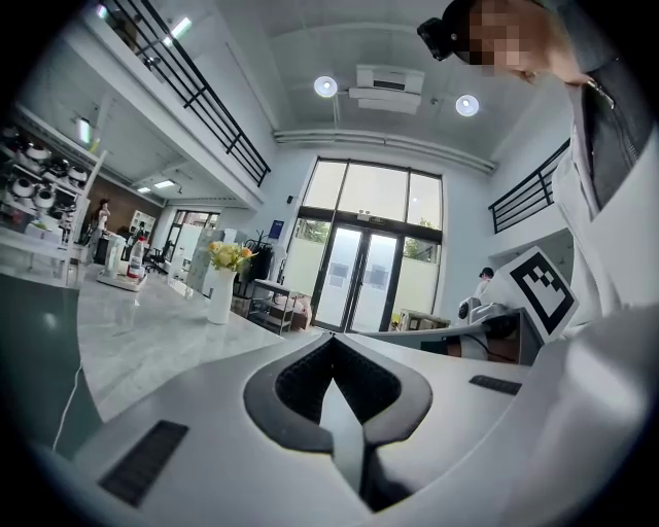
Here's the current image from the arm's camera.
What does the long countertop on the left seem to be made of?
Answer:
White marble or similar stone
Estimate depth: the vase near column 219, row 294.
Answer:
About 0.77 meters
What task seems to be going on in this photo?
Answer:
A person seems to be working with a gripper device beside a counter in a large room.
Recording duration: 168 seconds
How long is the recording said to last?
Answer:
The recording is said to last 168 seconds.
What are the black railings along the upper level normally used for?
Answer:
Keeping people from falling
